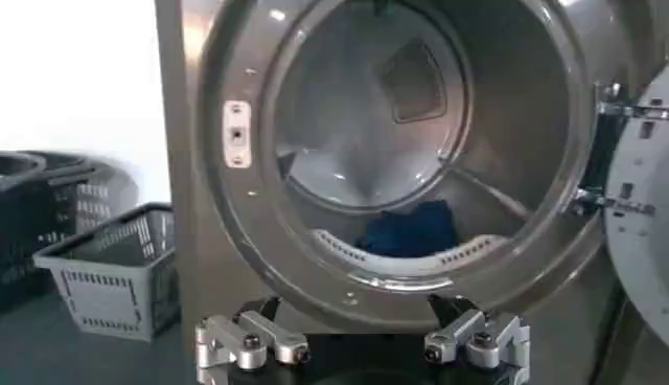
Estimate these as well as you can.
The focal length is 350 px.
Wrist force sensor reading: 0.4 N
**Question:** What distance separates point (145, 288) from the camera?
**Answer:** 0.098m.

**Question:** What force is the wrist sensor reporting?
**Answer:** The wrist sensor is reporting a force of 0.4 N.

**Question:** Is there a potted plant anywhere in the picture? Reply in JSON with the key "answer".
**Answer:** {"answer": "no"}

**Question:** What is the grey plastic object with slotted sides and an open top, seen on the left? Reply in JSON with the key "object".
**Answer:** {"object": "basket"}

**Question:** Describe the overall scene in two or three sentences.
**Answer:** A front-loading laundry machine stands with its round door swung open to the right, and a piece of dark blue fabric lies inside the metal drum. To the left, plastic baskets sit on a dark surface against a bright white background. Parts of a metallic gripper are visible along the bottom edge.

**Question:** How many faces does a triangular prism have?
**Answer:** A triangular prism has five faces.

